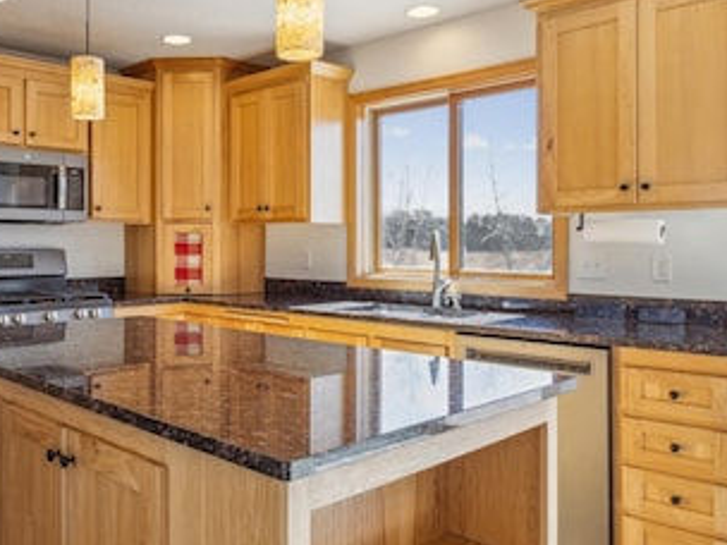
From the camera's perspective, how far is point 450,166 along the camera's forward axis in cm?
405

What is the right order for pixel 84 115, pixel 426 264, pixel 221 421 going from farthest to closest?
1. pixel 426 264
2. pixel 84 115
3. pixel 221 421

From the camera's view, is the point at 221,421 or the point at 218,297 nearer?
the point at 221,421

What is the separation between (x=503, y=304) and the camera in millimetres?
3712

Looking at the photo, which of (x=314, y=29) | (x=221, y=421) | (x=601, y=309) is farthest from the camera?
(x=601, y=309)

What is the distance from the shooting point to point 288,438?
1186 mm

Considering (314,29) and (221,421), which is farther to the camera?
(314,29)

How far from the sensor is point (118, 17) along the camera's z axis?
3.62 m

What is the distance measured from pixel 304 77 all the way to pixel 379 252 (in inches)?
44.1

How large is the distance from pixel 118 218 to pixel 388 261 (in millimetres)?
1689

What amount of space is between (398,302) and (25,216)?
2.14m

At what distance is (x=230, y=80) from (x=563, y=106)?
2263 millimetres

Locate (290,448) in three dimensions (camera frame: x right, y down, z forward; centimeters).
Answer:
(-12, 27, 113)

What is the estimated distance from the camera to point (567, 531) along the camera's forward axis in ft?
9.54

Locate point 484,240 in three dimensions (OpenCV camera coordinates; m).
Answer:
(0.60, -0.17, 3.94)

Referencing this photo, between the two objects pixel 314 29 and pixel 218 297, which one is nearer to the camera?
pixel 314 29

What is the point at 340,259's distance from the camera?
4.45 meters

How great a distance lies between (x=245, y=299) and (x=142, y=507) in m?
3.05

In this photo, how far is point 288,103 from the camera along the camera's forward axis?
4.23 metres

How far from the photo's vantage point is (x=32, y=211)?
3.85 meters

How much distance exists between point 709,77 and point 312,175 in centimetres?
205

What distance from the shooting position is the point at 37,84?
3840 mm

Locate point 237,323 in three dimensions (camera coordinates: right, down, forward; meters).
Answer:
(-0.73, 0.29, 4.05)
